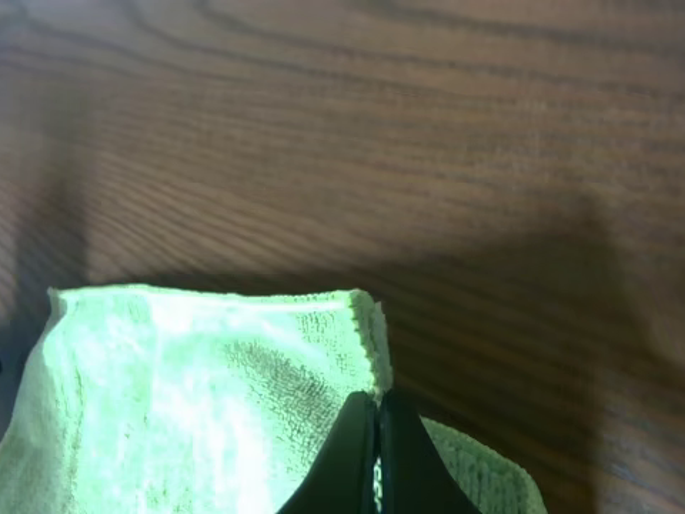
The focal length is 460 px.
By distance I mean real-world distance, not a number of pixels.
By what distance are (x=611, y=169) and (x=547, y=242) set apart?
27 mm

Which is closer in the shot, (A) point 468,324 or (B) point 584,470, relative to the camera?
(B) point 584,470

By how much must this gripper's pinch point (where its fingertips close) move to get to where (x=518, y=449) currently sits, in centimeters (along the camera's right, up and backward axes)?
(4.5, -2.1, -3.5)

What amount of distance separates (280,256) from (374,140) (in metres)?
0.061

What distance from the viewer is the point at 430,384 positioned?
0.148 meters

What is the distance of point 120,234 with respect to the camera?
0.272 metres

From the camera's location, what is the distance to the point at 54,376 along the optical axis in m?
0.261

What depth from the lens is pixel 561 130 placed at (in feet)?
0.444

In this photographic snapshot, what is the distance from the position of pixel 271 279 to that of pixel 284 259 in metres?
0.010

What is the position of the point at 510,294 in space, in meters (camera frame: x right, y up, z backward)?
(0.051, -0.011, -0.137)

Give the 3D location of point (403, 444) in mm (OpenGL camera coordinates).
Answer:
(9, -28, -69)

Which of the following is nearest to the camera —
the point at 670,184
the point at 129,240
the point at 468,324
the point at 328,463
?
the point at 328,463

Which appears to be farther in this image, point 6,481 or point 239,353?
point 6,481

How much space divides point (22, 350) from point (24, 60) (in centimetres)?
25.1

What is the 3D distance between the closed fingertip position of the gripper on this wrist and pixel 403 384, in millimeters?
61

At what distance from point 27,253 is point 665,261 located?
0.383 m

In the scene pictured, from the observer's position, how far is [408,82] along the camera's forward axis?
17.1 centimetres

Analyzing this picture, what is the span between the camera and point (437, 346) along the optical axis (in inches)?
5.87

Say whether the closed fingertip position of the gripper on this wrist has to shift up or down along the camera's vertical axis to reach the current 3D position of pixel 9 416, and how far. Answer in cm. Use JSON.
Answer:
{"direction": "down", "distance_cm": 7.0}

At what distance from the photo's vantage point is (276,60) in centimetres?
21.6

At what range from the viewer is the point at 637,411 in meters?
0.114

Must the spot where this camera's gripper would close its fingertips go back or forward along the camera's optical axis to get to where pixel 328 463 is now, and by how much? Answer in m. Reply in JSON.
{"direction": "back", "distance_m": 0.030}

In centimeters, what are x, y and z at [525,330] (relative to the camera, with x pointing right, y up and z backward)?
(5.4, -2.2, -13.3)

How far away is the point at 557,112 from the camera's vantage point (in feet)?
0.449

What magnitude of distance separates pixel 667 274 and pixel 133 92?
0.294 meters

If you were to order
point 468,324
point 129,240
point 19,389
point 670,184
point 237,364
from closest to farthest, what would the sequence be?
1. point 670,184
2. point 468,324
3. point 237,364
4. point 129,240
5. point 19,389

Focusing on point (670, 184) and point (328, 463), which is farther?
point (670, 184)
